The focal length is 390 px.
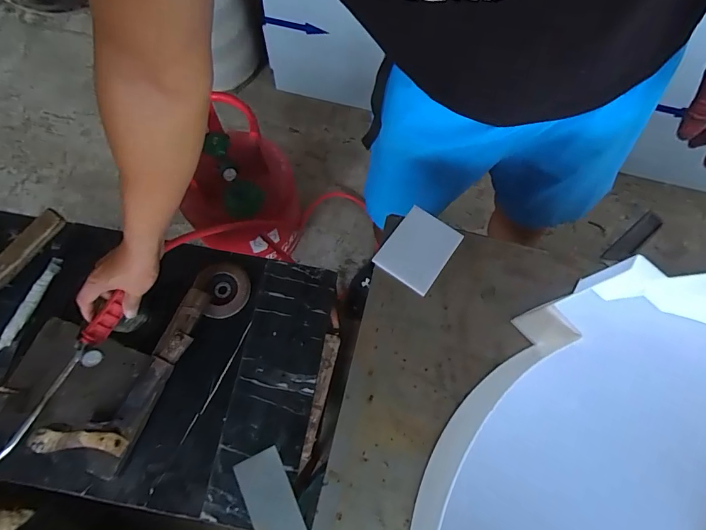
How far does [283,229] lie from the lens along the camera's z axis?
105.6 centimetres

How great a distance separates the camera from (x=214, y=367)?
0.64 meters

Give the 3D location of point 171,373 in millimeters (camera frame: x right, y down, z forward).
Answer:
(-290, 174, 625)

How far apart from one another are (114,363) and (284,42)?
1.23 meters

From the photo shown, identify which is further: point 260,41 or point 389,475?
point 260,41

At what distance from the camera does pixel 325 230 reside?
4.472ft

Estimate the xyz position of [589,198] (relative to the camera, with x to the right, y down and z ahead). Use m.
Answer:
(0.423, -0.120, 0.703)

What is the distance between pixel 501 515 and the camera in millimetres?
682

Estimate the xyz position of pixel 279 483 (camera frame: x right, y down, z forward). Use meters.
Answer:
(-0.082, 0.242, 0.434)

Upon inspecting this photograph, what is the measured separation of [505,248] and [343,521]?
38.4 cm

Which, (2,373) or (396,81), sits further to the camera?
(2,373)

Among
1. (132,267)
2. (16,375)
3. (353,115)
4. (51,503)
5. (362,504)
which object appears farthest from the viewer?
(353,115)

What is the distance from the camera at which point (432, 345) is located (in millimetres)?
487

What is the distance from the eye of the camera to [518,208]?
2.390ft

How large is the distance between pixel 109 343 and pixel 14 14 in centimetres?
192.7

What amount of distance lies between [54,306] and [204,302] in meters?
0.29

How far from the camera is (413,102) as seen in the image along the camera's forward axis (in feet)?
1.78

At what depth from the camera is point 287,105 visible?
155.6 cm

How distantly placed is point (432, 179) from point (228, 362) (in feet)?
1.46

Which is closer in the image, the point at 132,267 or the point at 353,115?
the point at 132,267

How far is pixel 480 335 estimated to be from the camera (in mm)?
493

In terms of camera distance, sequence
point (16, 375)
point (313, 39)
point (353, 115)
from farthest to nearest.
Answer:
point (353, 115), point (313, 39), point (16, 375)

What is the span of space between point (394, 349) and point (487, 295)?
0.14m
